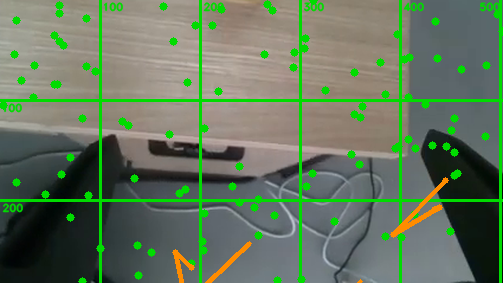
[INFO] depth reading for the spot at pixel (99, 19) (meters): 0.347
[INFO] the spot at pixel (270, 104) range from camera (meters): 0.361
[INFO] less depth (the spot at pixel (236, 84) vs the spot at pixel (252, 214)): spot at pixel (236, 84)
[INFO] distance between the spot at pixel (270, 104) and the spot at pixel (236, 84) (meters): 0.036
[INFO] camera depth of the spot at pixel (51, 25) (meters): 0.339
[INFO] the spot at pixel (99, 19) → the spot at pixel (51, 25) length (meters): 0.042
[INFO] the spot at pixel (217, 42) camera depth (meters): 0.362
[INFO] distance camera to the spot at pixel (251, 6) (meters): 0.375
